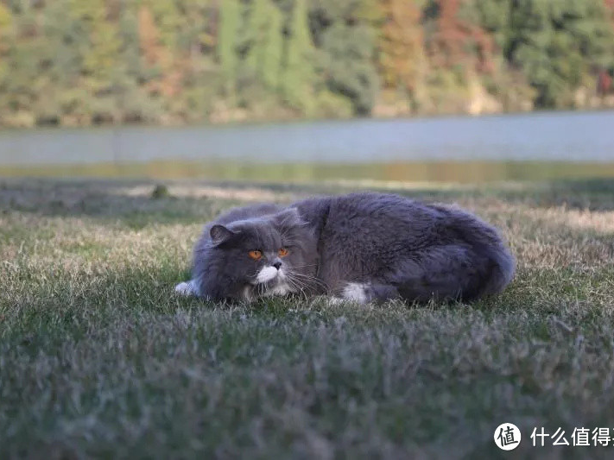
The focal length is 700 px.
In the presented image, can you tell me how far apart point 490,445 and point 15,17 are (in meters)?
40.6

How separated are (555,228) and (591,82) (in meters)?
43.2

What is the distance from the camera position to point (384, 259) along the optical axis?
370 centimetres

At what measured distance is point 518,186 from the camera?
39.5 ft

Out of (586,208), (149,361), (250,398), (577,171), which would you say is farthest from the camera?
(577,171)

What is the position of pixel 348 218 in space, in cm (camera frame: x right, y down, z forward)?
(23, -6, 384)

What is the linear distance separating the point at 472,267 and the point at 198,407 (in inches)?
75.3

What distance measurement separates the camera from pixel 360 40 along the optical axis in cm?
4147

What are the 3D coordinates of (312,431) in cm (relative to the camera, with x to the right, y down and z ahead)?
(1, 54, 186)

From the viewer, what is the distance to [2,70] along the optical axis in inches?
1425

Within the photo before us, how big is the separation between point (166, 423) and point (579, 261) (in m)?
3.36

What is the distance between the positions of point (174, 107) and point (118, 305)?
3783cm

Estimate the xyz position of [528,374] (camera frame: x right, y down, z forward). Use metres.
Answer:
(0.75, 0.49, 2.36)

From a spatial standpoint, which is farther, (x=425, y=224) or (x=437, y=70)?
(x=437, y=70)

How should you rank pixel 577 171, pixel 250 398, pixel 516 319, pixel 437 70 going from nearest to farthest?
pixel 250 398, pixel 516 319, pixel 577 171, pixel 437 70

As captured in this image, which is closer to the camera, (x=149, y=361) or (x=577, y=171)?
(x=149, y=361)

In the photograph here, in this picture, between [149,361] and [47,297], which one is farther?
[47,297]

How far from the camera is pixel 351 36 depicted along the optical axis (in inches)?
1644

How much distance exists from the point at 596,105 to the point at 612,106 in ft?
3.97

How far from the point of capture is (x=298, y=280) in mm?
3623

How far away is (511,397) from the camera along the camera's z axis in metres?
2.15

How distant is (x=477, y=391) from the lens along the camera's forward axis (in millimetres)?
2228

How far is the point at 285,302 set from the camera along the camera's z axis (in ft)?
11.6
